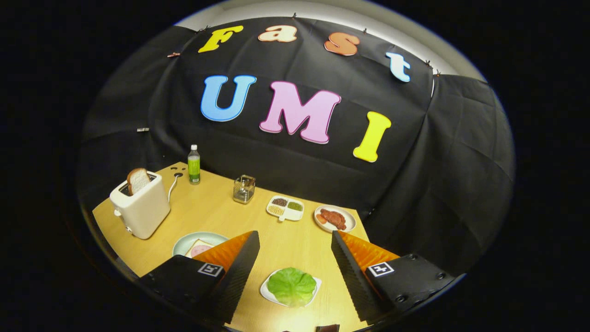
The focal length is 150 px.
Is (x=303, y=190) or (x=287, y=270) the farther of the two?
(x=303, y=190)

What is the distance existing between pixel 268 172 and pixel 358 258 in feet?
2.48

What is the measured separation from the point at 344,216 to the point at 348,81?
0.78 meters

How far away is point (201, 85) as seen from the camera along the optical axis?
60.8 centimetres

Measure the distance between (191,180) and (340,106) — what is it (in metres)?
0.86

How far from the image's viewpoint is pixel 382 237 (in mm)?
813

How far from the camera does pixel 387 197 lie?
85.4 centimetres

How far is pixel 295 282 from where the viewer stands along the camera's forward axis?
11.48 inches

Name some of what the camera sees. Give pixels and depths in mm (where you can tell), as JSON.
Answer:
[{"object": "pale plate", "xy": [190, 240], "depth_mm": 310}, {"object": "white toaster", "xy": [141, 210]}, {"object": "green bottle", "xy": [194, 165], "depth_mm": 593}, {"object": "glass jar", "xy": [244, 189]}, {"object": "green lettuce leaf", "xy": [292, 286]}, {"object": "small white tray", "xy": [266, 291]}]

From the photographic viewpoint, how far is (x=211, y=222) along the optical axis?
45.1cm

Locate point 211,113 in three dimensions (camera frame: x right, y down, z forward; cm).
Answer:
(-48.7, -37.4, 68.3)

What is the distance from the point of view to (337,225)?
580mm

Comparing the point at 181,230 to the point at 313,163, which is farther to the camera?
the point at 313,163

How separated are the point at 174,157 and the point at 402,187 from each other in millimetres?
1508

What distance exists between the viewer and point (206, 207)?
20.28 inches

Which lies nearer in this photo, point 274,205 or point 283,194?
point 274,205

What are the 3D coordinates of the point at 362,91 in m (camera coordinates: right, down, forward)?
(0.330, -0.481, 0.638)

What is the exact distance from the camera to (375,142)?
0.74 meters
